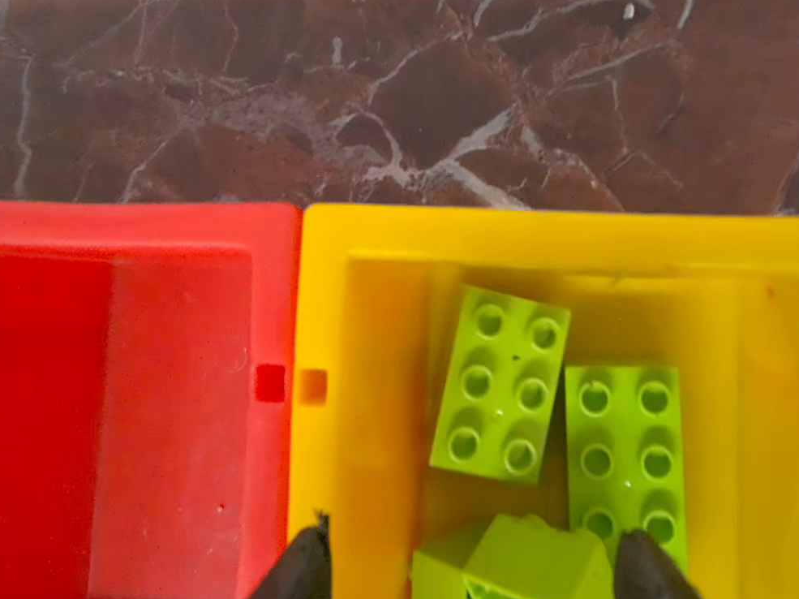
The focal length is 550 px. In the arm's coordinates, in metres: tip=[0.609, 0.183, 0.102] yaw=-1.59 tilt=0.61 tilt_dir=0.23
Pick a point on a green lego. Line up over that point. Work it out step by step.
Green lego: pixel (509, 340)
Going straight down, the gripper lands at: (499, 477)
Error right in the image ≈ 0.003 m
Error up in the image ≈ 0.032 m
Image right, in the arm's axes = (cos(yaw), sin(yaw)) = (cos(-1.59), sin(-1.59)) = (-0.019, -1.000)
Image up, in the arm's axes = (-sin(yaw), cos(yaw)) = (1.000, -0.019)
Move = error right · image right + error up · image up = 0.003 · (-0.019, -1.000) + 0.032 · (1.000, -0.019) = (0.032, -0.004) m
Goal = tip + move = (0.609, 0.183) + (0.032, -0.004) = (0.641, 0.179) m
Length of the move = √(0.032² + (-0.004)²) = 0.032 m
Lined up already (within 0.02 m)? 0.032 ≥ 0.02, so no
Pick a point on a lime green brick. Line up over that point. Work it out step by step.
Lime green brick: pixel (536, 573)
Going straight down, the gripper lands at: (499, 477)
Error right in the image ≈ 0.009 m
Error up in the image ≈ -0.020 m
Image right, in the arm's axes = (cos(yaw), sin(yaw)) = (cos(-1.59), sin(-1.59)) = (-0.019, -1.000)
Image up, in the arm's axes = (-sin(yaw), cos(yaw)) = (1.000, -0.019)
Move = error right · image right + error up · image up = 0.009 · (-0.019, -1.000) + (-0.020) · (1.000, -0.019) = (-0.020, -0.009) m
Goal = tip + move = (0.609, 0.183) + (-0.020, -0.009) = (0.589, 0.174) m
Length of the move = √((-0.020)² + (-0.009)²) = 0.022 m
Lined up already (within 0.02 m)? 0.022 ≥ 0.02, so no
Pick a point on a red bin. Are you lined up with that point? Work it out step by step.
Red bin: pixel (44, 515)
Going straight down, the gripper lands at: (499, 477)
Error right in the image ≈ -0.151 m
Error up in the image ≈ -0.024 m
Image right, in the arm's axes = (cos(yaw), sin(yaw)) = (cos(-1.59), sin(-1.59)) = (-0.019, -1.000)
Image up, in the arm's axes = (-sin(yaw), cos(yaw)) = (1.000, -0.019)
Move = error right · image right + error up · image up = -0.151 · (-0.019, -1.000) + (-0.024) · (1.000, -0.019) = (-0.021, 0.151) m
Goal = tip + move = (0.609, 0.183) + (-0.021, 0.151) = (0.588, 0.334) m
Length of the move = √((-0.021)² + 0.151²) = 0.152 m
Lined up (within 0.02 m)? 0.152 ≥ 0.02, so no
